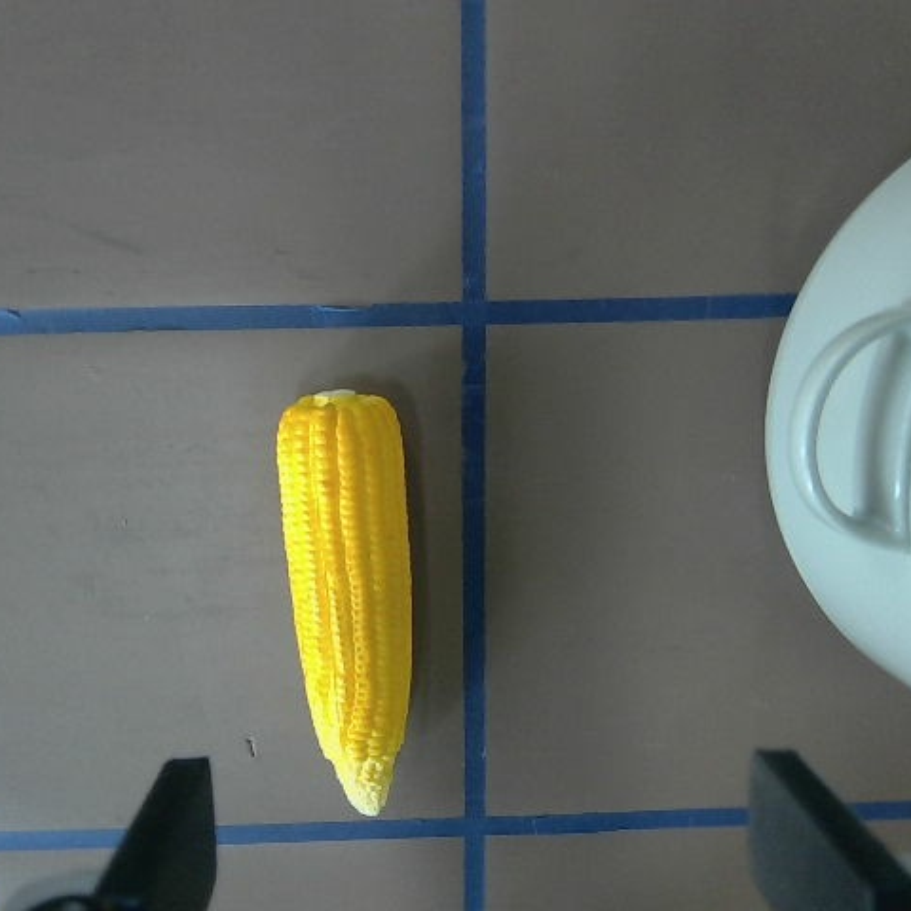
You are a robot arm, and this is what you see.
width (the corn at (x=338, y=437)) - 4.6 centimetres
